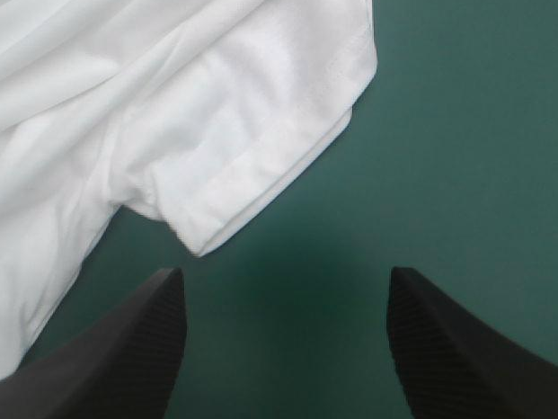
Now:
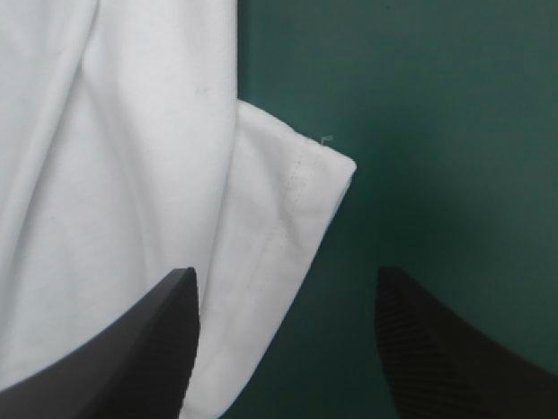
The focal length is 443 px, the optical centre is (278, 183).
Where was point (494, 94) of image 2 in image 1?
[366, 190]
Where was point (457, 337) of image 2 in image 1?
on the gripper
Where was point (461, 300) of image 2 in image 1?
[358, 353]
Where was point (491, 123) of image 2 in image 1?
[366, 210]
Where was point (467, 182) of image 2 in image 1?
[354, 256]
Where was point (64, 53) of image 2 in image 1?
[15, 160]
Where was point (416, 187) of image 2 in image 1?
[317, 262]
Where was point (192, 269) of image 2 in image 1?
on the gripper
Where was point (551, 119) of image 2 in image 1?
[406, 206]
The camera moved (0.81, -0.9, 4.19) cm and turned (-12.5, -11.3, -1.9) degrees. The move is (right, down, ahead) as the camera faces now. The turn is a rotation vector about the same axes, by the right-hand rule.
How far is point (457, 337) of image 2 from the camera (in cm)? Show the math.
Match in image 1: it moves with the camera, so can't triangulate
Estimated depth ≈ 8.3 cm
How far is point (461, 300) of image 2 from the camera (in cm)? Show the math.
Match in image 1: (358, 353)
Lens distortion: small
With the camera's turn undone = (358, 353) rotated by (12.5, 11.3, 1.9) degrees = (441, 259)
Disparity in y = 259 − 300 = -41 px
Pixels from centre = 259 − 183 = 76 px
Depth = (focal length × move down − pixels from centre × move ahead) / disparity = (443 × (-0.9) − 76 × 4.19) / (-41) = (-398.7 − 318.44) / (-41) = -717.14 / (-41) = 17.5 cm
